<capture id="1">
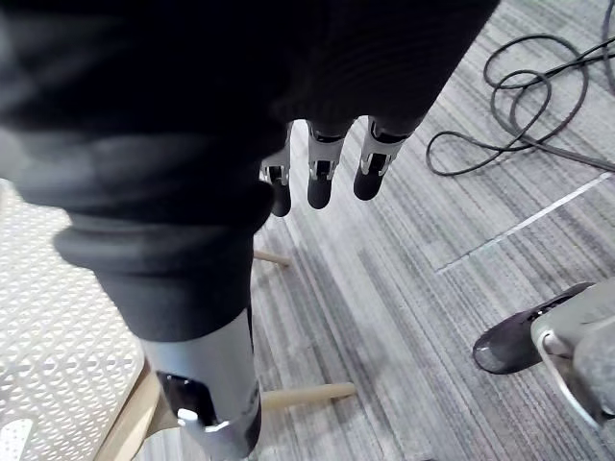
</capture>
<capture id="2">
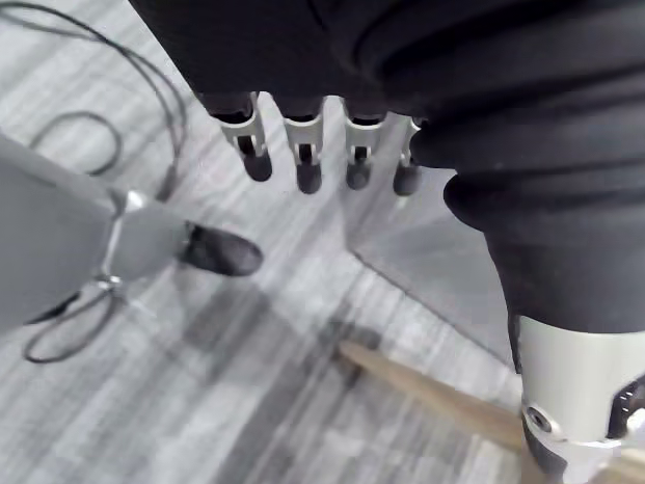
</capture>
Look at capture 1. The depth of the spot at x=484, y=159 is 527 mm.
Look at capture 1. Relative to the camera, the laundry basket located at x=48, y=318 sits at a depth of 290 mm.
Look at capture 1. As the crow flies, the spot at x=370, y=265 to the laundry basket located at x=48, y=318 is 534 mm.
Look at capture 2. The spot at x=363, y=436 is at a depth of 533 mm.
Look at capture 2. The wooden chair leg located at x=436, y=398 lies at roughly 321 mm from the camera.
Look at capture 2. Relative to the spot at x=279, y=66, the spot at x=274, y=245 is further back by 467 mm.
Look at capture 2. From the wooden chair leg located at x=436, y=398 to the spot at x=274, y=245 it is 344 mm.
